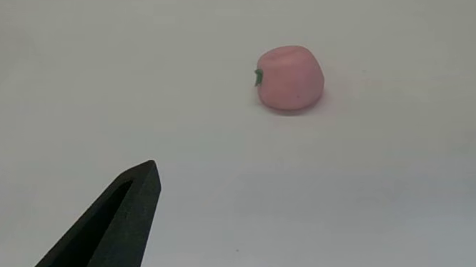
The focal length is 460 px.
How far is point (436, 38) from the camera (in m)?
0.52
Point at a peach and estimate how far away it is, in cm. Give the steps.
Location: (289, 78)
Edge pixels: (256, 79), (324, 79)
Size in the image = 324 - 256 = 68 px
Physical size ≈ 6.1 cm
Depth = focal length * physical size / size in the image = 460 * 6.1 / 68 = 41.3 cm
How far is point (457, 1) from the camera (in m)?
0.59
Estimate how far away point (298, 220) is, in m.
0.33
